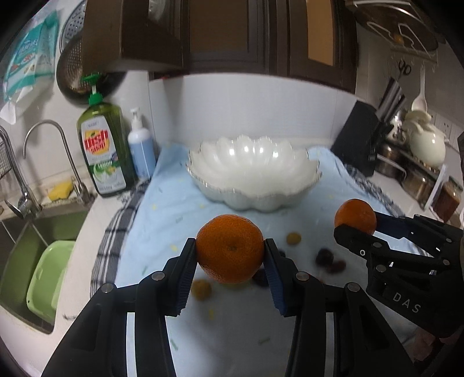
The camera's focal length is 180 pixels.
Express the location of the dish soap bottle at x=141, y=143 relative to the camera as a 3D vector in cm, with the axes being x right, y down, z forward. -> (-20.2, -12.2, 35.7)
